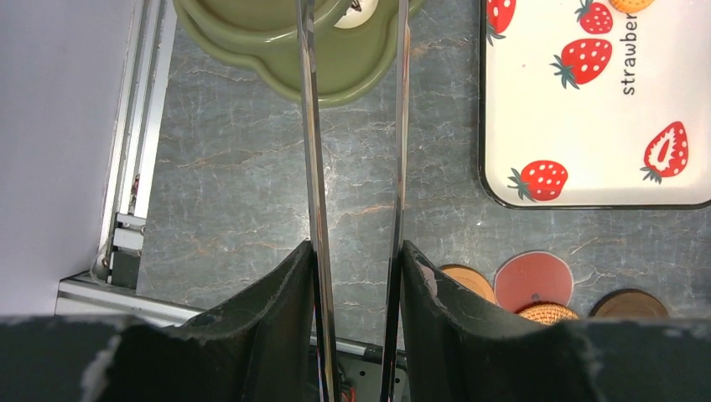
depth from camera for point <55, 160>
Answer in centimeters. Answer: 37.6 cm.
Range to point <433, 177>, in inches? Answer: 15.7 in.
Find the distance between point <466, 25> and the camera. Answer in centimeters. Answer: 38.5 cm.
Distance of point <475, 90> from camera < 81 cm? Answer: Yes.
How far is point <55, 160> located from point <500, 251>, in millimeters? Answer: 487 mm.
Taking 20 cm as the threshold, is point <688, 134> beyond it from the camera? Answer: Yes.
